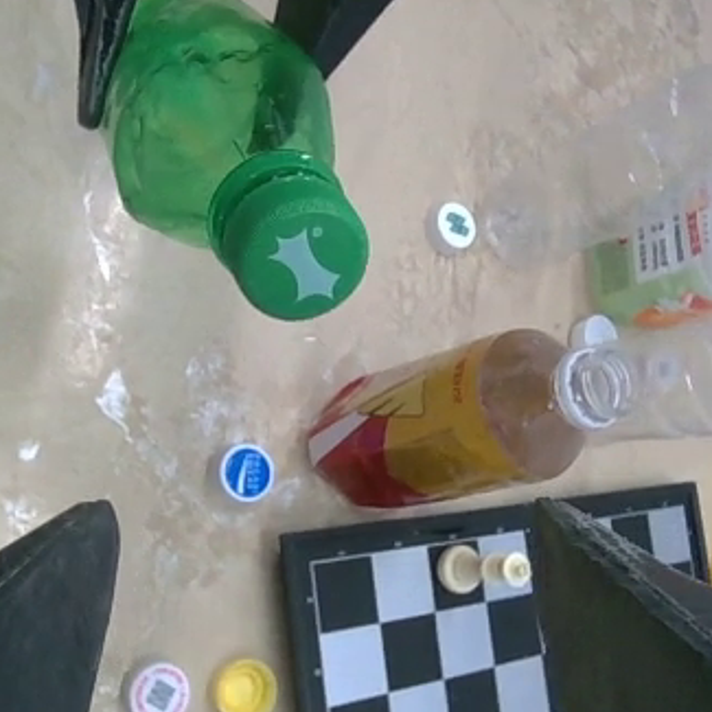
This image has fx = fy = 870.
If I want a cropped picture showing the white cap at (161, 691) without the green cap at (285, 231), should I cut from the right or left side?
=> right
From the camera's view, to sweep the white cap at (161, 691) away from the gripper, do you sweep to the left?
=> yes
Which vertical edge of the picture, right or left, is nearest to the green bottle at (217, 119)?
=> left
